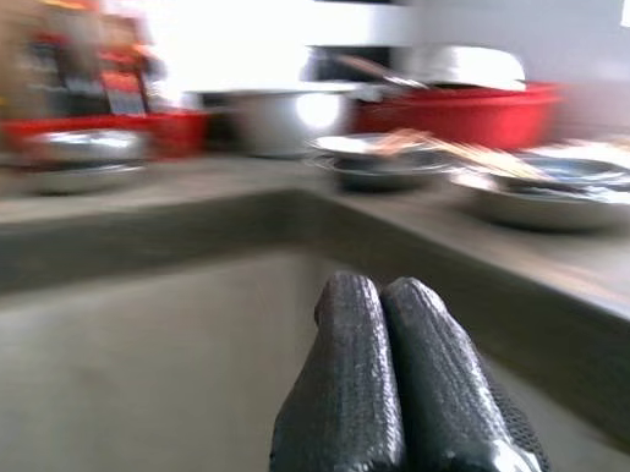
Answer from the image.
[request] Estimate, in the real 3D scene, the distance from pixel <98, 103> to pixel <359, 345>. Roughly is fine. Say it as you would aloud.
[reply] ninety-four centimetres
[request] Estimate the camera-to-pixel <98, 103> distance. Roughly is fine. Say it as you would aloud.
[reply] eighty-nine centimetres
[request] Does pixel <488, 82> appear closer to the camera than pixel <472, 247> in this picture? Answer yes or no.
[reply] no
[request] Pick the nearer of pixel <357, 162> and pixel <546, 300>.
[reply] pixel <546, 300>
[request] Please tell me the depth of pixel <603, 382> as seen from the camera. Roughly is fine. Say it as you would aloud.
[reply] twenty-eight centimetres
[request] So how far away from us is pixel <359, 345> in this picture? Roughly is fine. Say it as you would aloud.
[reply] seven centimetres
